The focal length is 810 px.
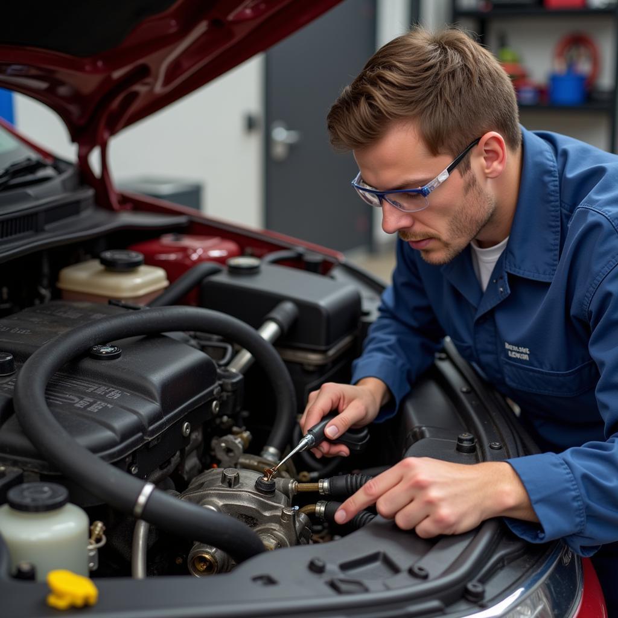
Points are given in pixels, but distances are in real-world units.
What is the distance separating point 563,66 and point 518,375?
5.05m

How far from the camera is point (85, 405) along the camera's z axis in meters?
1.00

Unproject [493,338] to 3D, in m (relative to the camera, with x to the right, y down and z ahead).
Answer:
(0.33, 0.05, 1.43)

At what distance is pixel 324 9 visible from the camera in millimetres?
1616

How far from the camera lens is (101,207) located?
183 cm

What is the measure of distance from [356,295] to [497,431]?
0.50 m

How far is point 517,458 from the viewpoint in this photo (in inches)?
41.2

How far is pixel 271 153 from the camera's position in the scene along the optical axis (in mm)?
4926

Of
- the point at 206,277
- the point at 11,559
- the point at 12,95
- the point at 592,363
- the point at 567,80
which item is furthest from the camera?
the point at 567,80

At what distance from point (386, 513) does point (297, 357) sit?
59 centimetres

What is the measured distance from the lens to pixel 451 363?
5.23ft

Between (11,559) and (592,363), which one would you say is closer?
(11,559)

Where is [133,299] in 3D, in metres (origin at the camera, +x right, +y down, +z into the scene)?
(-0.33, -0.02, 1.51)

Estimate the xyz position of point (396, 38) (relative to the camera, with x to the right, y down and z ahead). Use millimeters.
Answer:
(148, -459, 1368)

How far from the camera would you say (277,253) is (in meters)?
1.87

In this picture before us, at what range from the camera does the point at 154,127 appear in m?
3.96

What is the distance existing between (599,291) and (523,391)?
0.31 metres

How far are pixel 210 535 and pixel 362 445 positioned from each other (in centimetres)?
46

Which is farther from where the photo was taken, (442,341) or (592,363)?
(442,341)

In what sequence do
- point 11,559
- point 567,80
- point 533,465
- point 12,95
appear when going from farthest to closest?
1. point 567,80
2. point 12,95
3. point 533,465
4. point 11,559

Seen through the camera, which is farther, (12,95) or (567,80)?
(567,80)

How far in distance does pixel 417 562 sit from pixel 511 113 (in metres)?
0.79

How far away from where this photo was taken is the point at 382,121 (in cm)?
123
